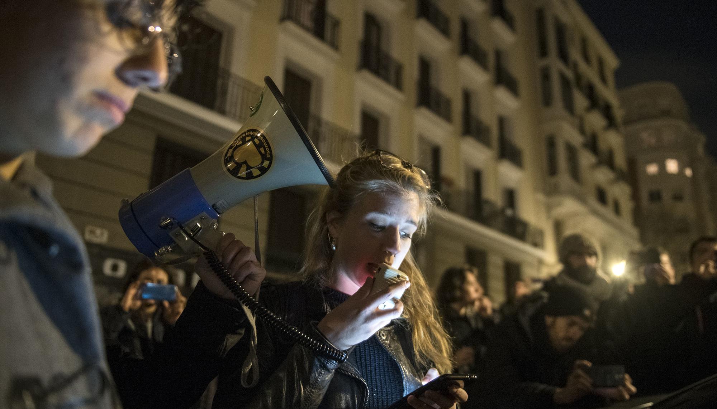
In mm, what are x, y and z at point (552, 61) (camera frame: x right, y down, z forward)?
(7238, -5360, 18578)

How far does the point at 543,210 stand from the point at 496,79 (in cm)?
496

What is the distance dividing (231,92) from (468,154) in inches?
332

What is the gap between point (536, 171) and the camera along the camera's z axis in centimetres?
1792

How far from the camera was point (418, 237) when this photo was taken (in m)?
2.40

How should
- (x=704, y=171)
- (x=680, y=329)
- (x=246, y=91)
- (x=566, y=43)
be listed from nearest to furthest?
(x=680, y=329)
(x=246, y=91)
(x=566, y=43)
(x=704, y=171)

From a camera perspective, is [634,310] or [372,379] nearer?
[372,379]

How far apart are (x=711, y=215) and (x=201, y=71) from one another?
40083 mm

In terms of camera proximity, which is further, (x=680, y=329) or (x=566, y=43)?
(x=566, y=43)

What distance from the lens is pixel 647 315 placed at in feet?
12.1

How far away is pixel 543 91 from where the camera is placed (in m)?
18.9

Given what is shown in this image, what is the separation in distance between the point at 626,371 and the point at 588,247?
43.7 inches

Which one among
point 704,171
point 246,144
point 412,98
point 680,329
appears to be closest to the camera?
point 246,144

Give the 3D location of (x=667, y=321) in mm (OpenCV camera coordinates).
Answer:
(2208, 840, 3559)

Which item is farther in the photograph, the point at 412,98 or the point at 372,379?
the point at 412,98

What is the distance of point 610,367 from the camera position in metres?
2.64

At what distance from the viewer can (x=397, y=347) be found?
172 cm

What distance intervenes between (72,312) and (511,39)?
19.2 metres

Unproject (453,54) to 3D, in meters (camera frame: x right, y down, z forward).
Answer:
(2.92, -4.61, 15.34)

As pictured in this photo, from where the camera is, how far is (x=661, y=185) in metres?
36.6

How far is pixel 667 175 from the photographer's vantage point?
36.6 meters

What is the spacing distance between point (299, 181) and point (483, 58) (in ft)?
53.1

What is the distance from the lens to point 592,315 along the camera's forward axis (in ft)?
11.2
